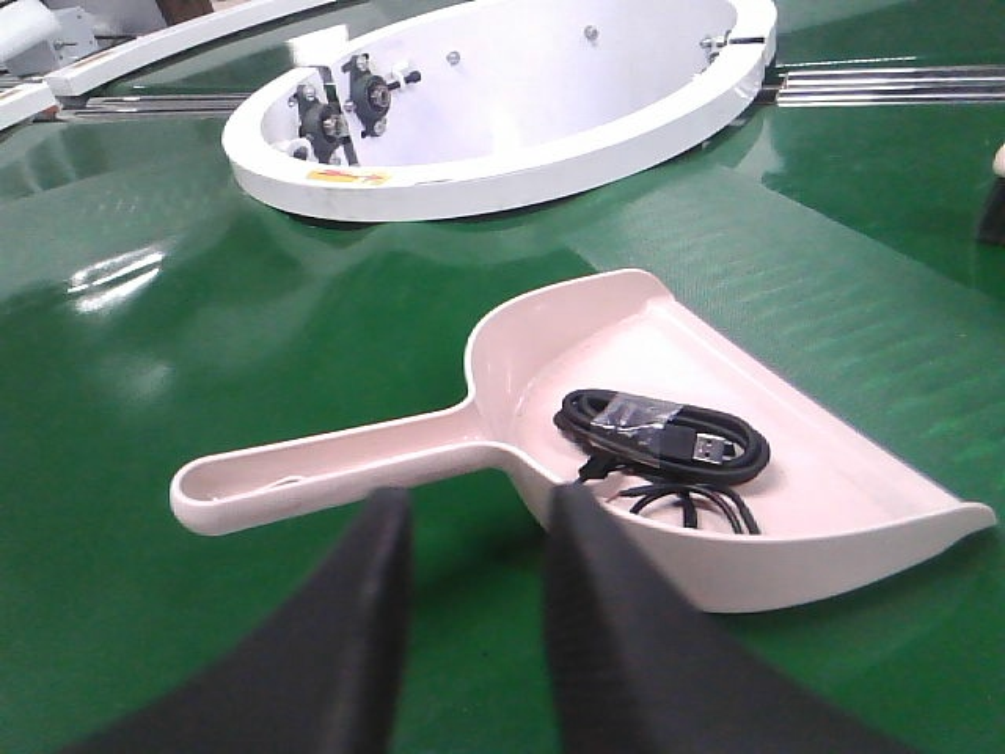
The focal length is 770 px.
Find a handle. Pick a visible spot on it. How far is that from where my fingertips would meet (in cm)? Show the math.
Where the fingertips would meet: pixel (483, 534), depth ≈ 12.0 cm
Handle: pixel (225, 494), depth ≈ 28.3 cm
Forward = object depth - fingertip depth = 28.3 - 12.0 = 16.3 cm
Right of the fingertips ≈ -9.3 cm
Down from the fingertips ≈ 2.5 cm
Total distance = √(forward² + right² + down²) = √(16.3² + (-9.3)² + 2.5²) = 18.9 cm
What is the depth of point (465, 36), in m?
1.099
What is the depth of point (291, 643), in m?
0.074
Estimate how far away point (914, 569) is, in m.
0.300
